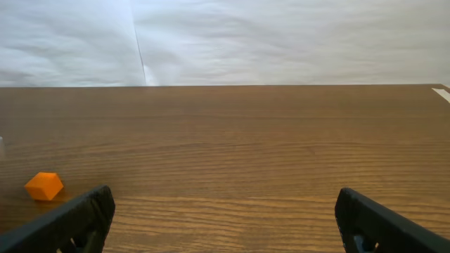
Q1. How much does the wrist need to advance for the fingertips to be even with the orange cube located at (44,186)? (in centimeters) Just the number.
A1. 15.6

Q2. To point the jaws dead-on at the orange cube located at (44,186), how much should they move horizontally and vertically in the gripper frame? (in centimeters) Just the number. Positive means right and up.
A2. (-24.5, -14.0)

